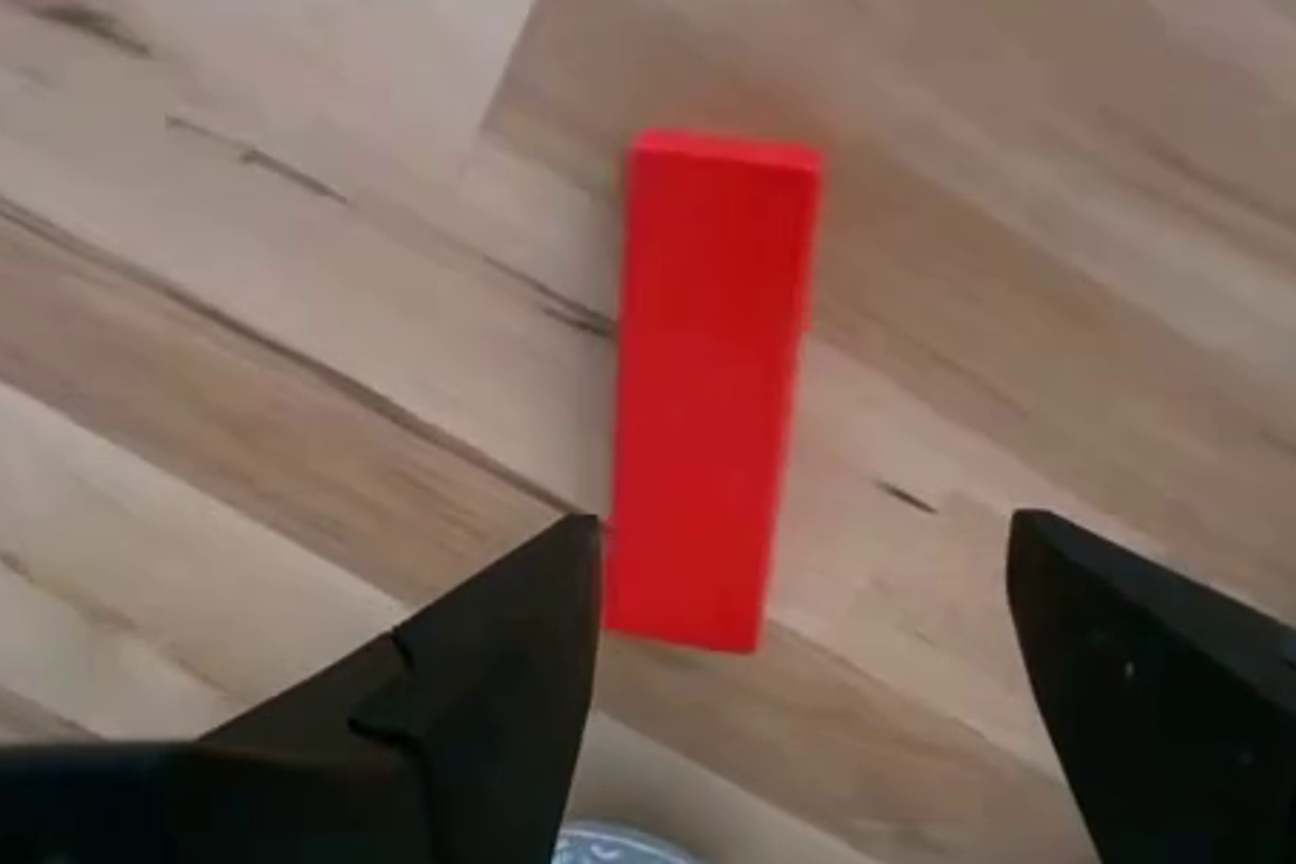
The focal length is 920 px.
What's the range from the camera to the crimson block, in meters?
~0.150 m
What would you say the width of the crimson block is, in meters?
~0.029 m
